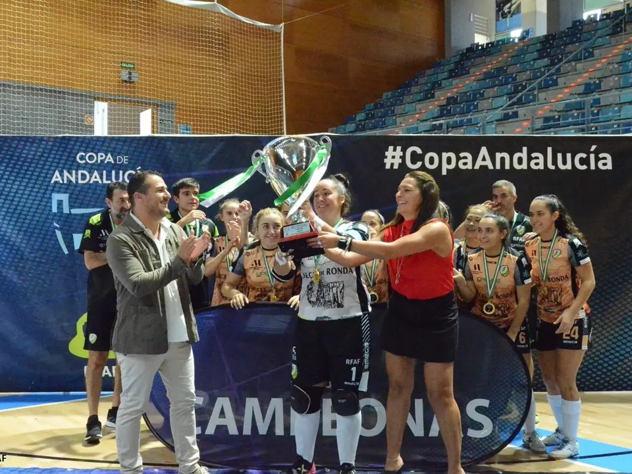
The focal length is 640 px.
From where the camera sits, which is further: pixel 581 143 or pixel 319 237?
pixel 581 143

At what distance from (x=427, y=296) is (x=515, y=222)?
202cm

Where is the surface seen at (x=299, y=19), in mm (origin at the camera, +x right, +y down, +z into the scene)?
(-409, -5277, 15534)

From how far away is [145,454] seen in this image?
13.3ft

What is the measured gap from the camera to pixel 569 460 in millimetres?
3902

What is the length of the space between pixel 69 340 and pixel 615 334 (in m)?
4.80

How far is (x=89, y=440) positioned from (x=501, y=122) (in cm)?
1044

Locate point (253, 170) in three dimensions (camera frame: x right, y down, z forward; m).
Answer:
(-0.29, -0.31, 2.97)

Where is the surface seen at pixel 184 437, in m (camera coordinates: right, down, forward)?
(-0.68, 1.03, 3.27)

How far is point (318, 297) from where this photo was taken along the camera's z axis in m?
3.27

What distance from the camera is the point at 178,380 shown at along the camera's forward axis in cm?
326

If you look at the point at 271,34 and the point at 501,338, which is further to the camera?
the point at 271,34

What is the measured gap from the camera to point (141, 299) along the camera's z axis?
3.09 m

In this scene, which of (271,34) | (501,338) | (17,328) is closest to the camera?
(501,338)

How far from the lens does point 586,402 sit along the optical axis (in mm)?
5367

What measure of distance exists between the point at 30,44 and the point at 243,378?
9.72 metres

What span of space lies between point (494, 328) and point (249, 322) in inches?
55.8

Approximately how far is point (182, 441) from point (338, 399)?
0.84m

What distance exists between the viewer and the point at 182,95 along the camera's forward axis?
12656 millimetres

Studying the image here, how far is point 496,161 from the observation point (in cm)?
562

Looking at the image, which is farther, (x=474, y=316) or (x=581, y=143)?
(x=581, y=143)

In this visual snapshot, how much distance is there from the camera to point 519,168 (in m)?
5.63

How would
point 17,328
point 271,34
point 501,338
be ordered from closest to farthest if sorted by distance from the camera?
1. point 501,338
2. point 17,328
3. point 271,34
